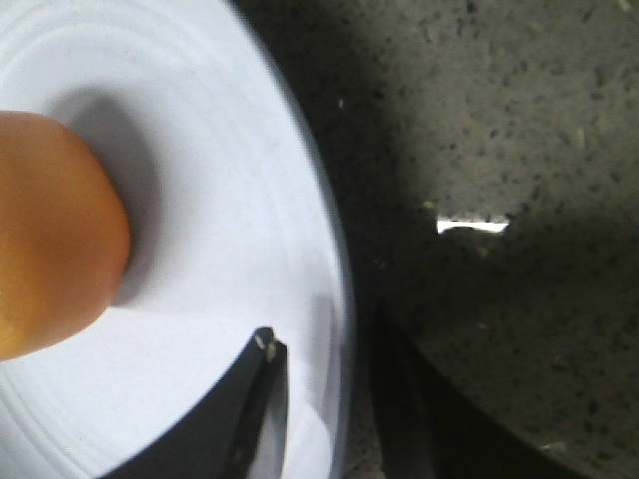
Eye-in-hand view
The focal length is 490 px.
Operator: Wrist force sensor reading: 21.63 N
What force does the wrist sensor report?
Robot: 21.63 N
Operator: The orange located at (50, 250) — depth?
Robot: 12.7 cm.
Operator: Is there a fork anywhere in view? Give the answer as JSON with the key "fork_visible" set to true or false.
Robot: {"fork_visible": false}
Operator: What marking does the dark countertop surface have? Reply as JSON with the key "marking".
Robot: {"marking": "small speckles"}
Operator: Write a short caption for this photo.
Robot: Gripper reaching over a dish's rim
